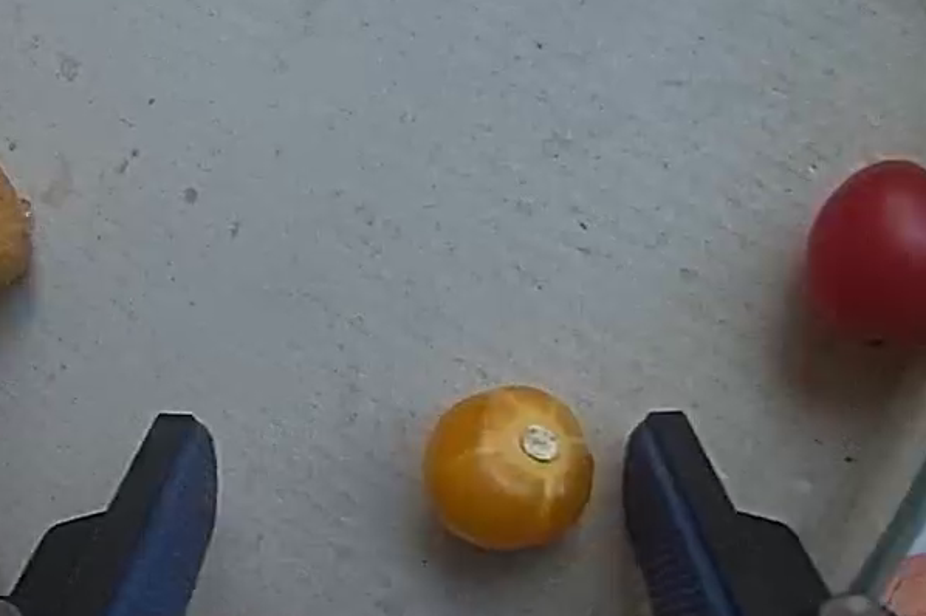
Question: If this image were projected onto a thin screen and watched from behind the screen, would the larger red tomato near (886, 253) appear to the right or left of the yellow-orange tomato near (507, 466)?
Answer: left

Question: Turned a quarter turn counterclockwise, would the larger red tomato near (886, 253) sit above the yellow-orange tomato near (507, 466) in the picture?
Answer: yes

